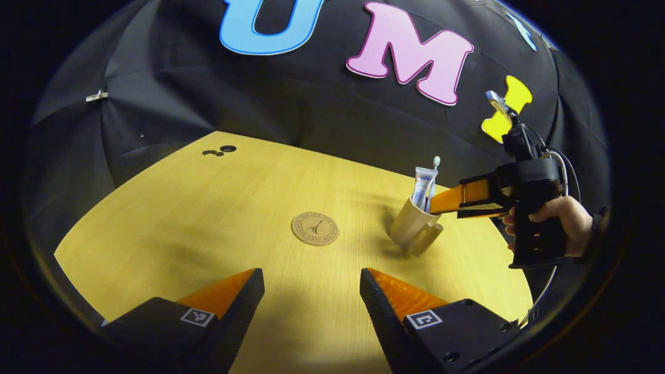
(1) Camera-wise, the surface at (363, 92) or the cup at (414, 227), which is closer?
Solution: the cup at (414, 227)
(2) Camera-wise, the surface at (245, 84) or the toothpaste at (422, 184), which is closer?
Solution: the toothpaste at (422, 184)
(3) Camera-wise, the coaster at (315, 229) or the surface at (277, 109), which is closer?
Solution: the coaster at (315, 229)
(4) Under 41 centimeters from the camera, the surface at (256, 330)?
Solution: yes
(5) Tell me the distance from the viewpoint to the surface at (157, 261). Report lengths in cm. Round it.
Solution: 19 centimeters
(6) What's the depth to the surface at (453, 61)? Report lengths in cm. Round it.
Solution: 39 centimeters
